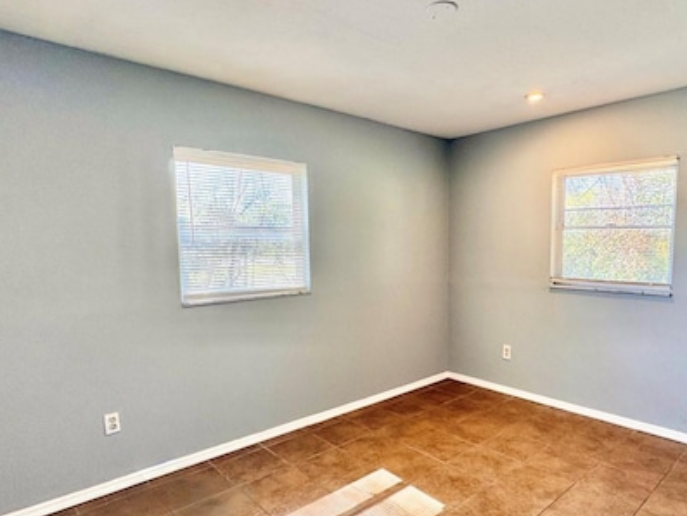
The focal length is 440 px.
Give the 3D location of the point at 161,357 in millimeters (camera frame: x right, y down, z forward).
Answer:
(-1055, 612, 2820)

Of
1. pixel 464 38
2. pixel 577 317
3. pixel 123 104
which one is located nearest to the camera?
pixel 464 38

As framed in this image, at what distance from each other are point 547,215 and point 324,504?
8.87 feet

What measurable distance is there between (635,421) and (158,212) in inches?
139

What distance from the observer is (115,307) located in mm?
2683

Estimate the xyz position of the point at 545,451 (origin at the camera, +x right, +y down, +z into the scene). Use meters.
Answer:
(1.36, 1.30, 2.69)

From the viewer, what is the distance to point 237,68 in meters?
2.76

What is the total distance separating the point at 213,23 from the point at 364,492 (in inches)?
98.4

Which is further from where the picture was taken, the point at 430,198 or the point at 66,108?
the point at 430,198

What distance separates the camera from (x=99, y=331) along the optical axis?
2637 mm

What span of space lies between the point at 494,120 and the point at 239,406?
9.71ft

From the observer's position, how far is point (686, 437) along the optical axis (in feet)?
8.58

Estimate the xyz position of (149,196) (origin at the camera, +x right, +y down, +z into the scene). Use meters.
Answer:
(-1.08, -0.34, 2.79)

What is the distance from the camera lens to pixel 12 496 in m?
2.42

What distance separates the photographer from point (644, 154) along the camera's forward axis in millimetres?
2842

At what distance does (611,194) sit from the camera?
305cm

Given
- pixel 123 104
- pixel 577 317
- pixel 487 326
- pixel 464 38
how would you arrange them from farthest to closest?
pixel 487 326 > pixel 577 317 > pixel 123 104 > pixel 464 38

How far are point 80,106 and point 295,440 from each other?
93.7 inches

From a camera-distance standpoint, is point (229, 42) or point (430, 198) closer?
point (229, 42)

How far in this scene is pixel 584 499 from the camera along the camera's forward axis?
2135 mm

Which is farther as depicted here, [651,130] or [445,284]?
[445,284]

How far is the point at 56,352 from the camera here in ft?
8.29

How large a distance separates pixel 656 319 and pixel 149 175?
11.2 ft
